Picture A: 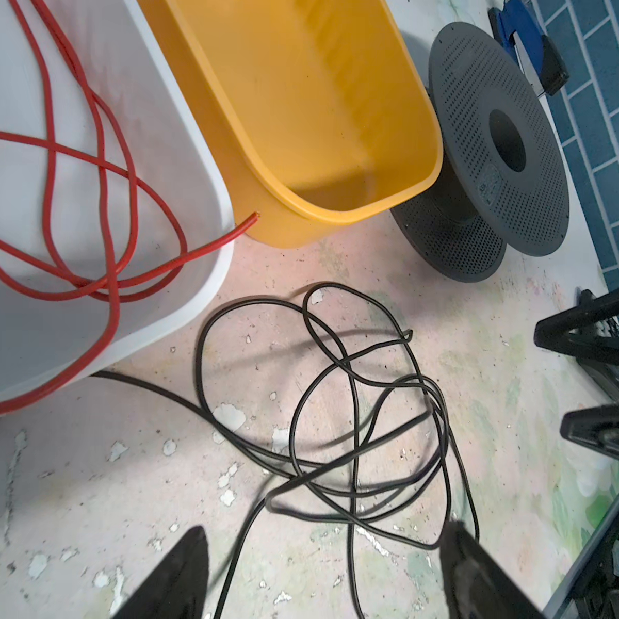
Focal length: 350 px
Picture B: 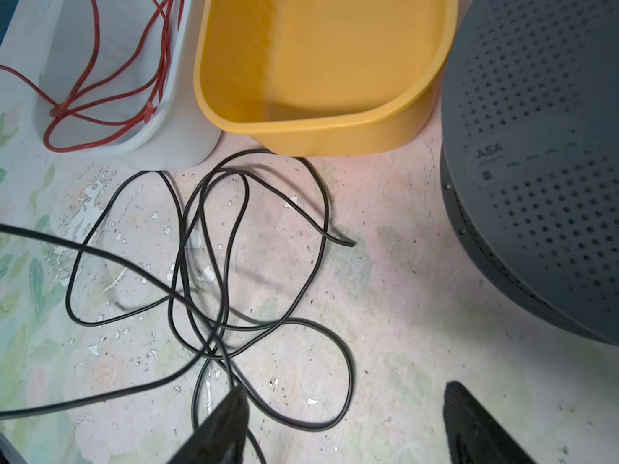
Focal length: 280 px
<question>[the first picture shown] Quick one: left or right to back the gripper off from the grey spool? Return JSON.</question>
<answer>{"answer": "left"}</answer>
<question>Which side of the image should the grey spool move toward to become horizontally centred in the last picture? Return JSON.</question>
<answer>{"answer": "left"}</answer>
